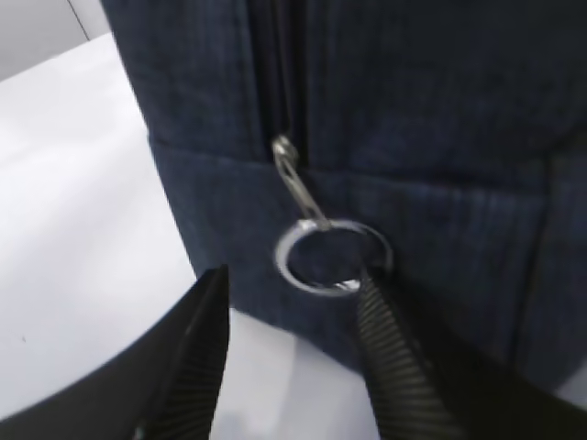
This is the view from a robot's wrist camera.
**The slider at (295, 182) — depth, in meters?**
~0.107 m

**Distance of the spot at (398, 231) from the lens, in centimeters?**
~10.8 cm

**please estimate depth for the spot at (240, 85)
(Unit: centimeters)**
~9.9 cm

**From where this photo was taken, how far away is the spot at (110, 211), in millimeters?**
~283 mm

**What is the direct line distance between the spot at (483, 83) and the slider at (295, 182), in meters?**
~0.046 m

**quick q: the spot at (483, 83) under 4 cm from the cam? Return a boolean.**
False

